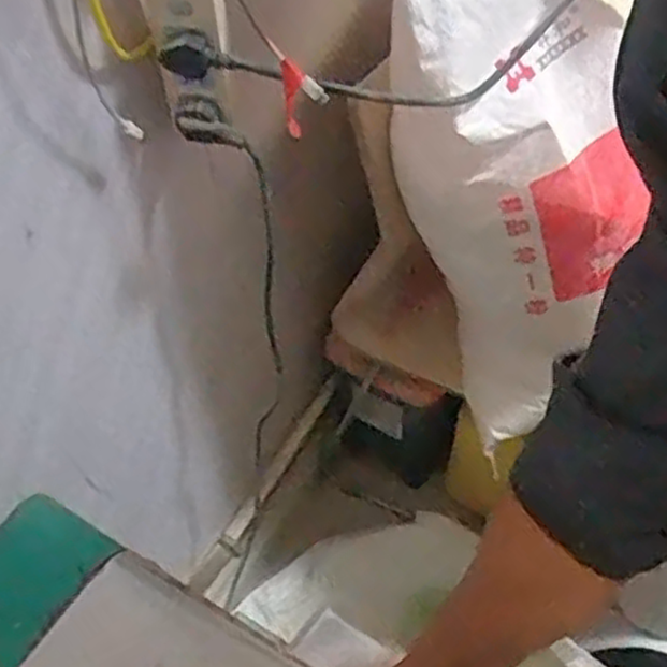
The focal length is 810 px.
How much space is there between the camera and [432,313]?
1186mm

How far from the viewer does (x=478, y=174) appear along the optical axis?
0.748 meters

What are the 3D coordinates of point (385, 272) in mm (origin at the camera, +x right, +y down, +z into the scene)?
(70, -82, 1093)

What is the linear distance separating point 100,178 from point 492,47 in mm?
346

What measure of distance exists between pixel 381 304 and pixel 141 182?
0.475 meters

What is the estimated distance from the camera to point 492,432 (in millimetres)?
1016

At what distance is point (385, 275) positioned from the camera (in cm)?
109.6

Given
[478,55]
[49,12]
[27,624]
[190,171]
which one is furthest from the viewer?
[190,171]

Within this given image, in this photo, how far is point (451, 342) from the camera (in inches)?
48.08

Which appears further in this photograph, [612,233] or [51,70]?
[612,233]

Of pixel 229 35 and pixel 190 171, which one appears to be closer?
pixel 229 35

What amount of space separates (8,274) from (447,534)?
2.922ft

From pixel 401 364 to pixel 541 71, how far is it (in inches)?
21.81

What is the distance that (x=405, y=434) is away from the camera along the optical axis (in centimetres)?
126.4

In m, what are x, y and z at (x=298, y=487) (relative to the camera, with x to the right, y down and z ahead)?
(-0.052, 0.228, 1.192)

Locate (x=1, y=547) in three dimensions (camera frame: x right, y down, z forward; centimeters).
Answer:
(-18.8, 12.2, 46.3)

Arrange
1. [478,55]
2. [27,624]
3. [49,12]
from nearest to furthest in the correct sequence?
[27,624]
[49,12]
[478,55]

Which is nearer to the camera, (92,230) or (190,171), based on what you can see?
(92,230)

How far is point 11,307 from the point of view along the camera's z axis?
66.1 cm

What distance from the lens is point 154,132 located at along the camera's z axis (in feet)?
2.333

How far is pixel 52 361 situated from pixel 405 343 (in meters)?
0.575

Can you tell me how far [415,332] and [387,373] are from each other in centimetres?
7.4

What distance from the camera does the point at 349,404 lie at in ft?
3.900
